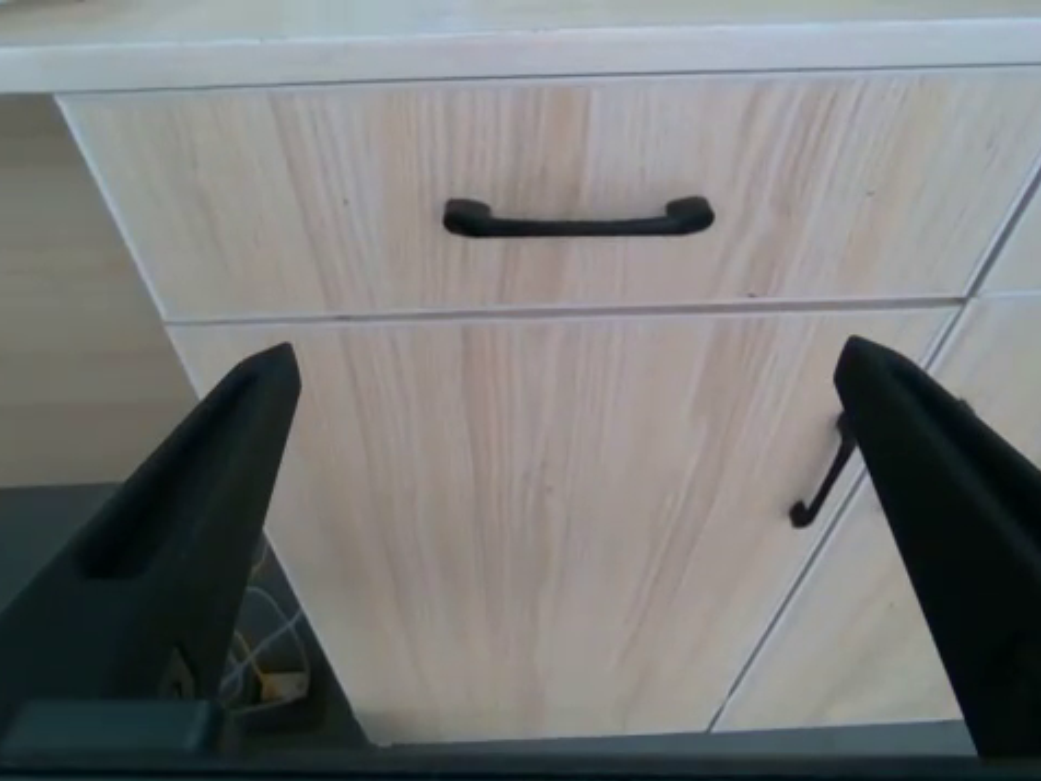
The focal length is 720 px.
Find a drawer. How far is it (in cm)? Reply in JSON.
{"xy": [578, 263], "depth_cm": 37.0}
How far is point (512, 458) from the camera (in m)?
0.51
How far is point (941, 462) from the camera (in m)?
0.10
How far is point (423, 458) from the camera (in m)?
0.50
